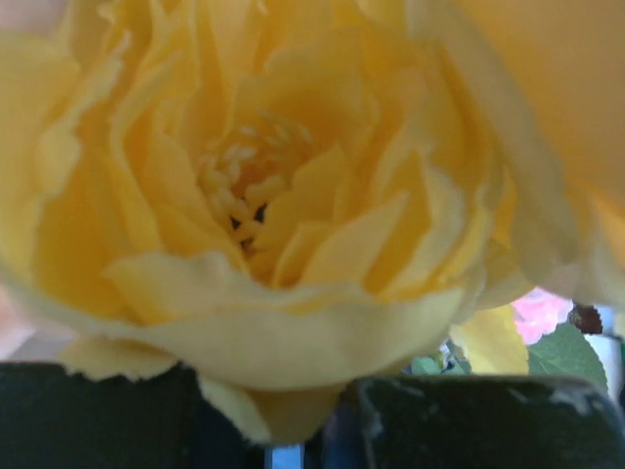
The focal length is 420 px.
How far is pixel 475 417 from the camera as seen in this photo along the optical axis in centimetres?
3.4

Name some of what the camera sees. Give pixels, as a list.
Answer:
- yellow bloom (256, 185)

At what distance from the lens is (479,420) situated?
34mm

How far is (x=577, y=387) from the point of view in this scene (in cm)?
3.6

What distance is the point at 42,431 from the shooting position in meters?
0.031

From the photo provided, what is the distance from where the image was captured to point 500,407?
34mm

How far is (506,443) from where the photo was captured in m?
0.032

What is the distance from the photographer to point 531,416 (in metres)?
0.033

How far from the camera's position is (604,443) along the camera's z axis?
32 mm
